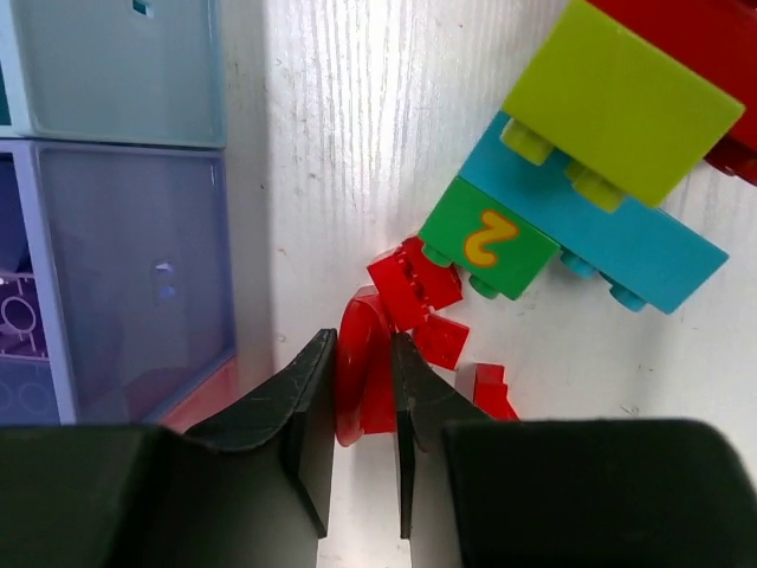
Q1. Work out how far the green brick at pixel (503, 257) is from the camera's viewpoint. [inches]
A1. 4.6 inches

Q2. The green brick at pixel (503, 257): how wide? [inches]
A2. 0.7 inches

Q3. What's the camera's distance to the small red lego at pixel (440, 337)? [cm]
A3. 15.3 centimetres

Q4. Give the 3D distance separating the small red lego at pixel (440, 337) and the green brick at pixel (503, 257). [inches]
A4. 1.7 inches

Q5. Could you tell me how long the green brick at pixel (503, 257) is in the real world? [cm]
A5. 3.1 centimetres

